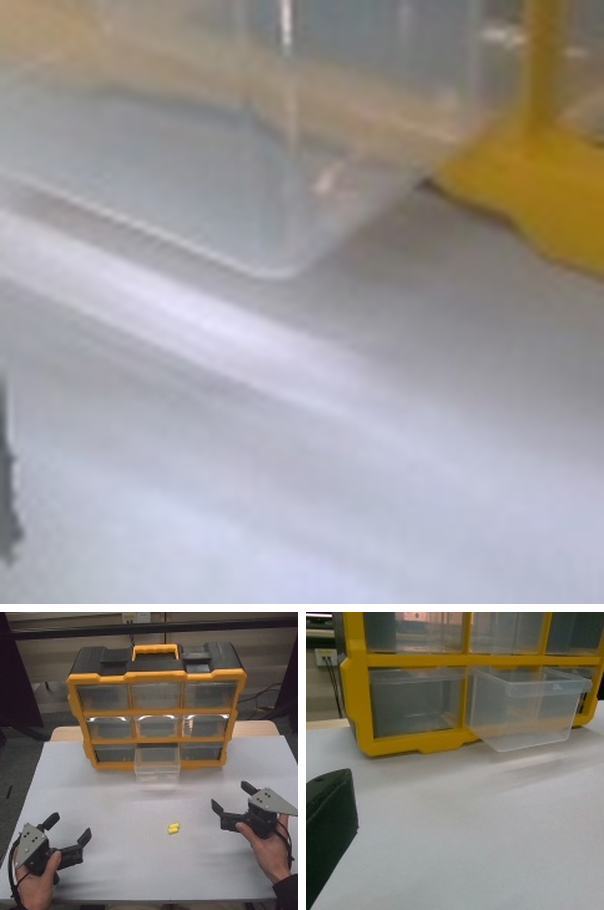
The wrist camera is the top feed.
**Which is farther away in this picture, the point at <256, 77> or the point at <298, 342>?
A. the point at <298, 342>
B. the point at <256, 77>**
A. the point at <298, 342>

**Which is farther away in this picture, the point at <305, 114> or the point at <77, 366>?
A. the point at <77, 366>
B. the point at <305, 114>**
A. the point at <77, 366>

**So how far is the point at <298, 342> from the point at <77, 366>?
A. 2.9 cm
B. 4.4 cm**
B. 4.4 cm

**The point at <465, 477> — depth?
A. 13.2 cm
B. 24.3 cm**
B. 24.3 cm

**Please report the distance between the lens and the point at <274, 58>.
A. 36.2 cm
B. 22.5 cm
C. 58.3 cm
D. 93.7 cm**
B. 22.5 cm

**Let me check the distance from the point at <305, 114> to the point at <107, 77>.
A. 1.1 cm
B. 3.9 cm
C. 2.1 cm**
B. 3.9 cm

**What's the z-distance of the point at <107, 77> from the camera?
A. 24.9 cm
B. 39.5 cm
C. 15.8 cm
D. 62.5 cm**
A. 24.9 cm

